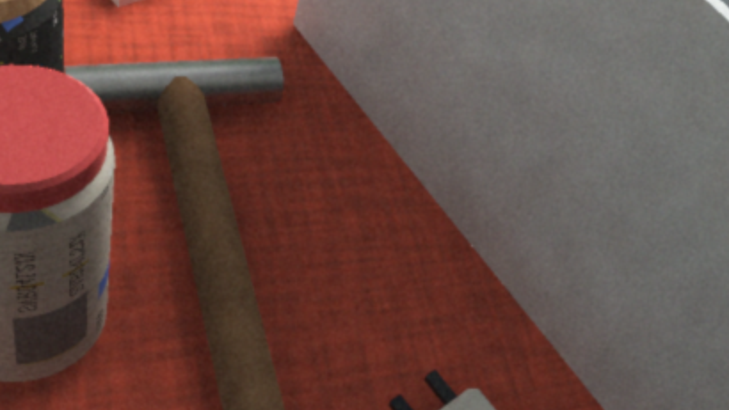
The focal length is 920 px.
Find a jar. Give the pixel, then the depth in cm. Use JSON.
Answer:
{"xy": [16, 217], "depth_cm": 33.5}

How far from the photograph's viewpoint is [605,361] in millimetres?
456

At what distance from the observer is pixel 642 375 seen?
1.432 feet

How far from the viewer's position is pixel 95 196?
0.349 meters

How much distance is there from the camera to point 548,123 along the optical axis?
42.7cm

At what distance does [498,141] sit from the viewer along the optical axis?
463mm

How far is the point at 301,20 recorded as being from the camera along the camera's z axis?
58.4 cm

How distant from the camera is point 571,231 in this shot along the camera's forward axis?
44.2 cm

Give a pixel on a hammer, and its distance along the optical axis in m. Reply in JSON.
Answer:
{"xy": [223, 275], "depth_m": 0.445}
